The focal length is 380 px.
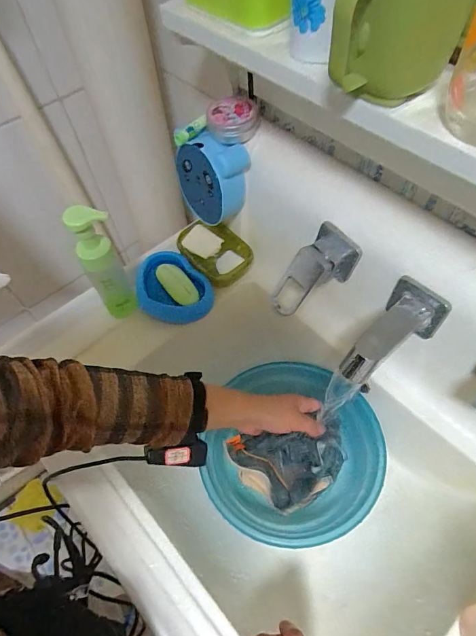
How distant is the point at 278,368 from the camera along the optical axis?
58.6 cm

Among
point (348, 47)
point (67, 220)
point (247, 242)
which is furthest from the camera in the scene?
point (247, 242)

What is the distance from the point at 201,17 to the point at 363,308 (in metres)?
0.377

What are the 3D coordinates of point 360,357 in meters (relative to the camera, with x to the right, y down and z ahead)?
(0.126, 0.043, 0.384)

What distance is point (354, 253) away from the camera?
0.470 m

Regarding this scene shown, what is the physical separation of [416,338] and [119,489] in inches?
15.95

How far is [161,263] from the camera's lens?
0.604 meters

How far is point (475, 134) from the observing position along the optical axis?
0.282m

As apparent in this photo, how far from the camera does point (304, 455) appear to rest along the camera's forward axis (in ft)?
1.517

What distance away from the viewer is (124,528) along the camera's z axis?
0.420 m

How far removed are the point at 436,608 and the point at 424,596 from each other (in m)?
0.020

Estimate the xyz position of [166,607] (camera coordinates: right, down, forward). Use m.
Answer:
(-0.077, 0.314, 0.379)

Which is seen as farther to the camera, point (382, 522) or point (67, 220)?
point (382, 522)

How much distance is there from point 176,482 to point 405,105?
0.495 metres

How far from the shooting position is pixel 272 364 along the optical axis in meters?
0.585

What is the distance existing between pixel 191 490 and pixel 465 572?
347 mm

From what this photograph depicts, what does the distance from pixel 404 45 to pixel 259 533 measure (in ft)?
1.622

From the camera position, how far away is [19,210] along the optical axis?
0.690 m

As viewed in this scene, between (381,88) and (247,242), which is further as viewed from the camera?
(247,242)

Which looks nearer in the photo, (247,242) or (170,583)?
(170,583)

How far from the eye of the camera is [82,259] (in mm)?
488

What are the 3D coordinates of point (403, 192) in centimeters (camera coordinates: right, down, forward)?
(18.8, -13.8, 44.2)

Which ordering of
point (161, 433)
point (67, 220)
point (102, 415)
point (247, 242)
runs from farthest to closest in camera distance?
point (247, 242), point (67, 220), point (161, 433), point (102, 415)
